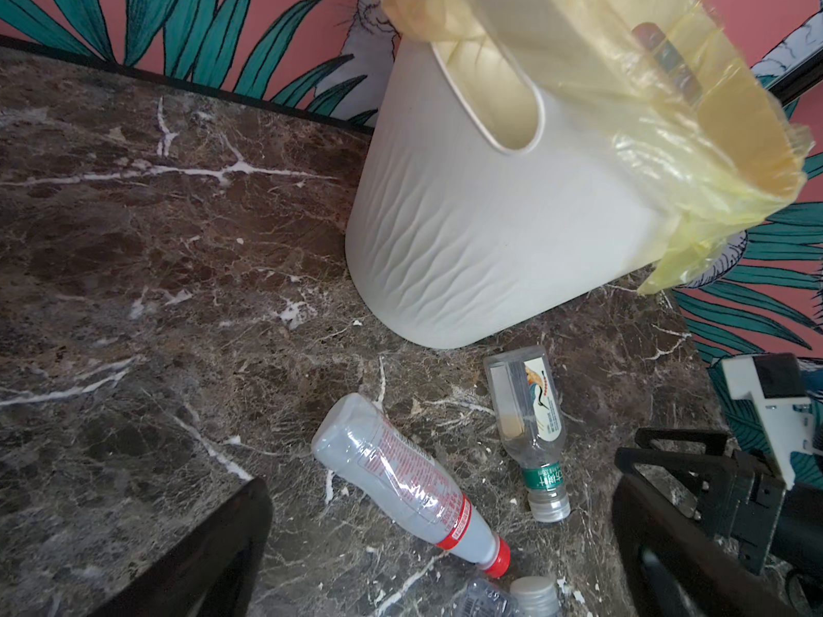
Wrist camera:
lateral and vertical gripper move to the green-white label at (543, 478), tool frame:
Right: 10 centimeters, then down: 22 centimeters
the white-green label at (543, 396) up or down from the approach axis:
Down
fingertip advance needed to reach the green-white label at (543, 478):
17 centimeters
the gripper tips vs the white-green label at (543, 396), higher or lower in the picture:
Lower
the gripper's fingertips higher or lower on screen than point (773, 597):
Higher
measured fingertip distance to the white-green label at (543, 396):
29 centimeters
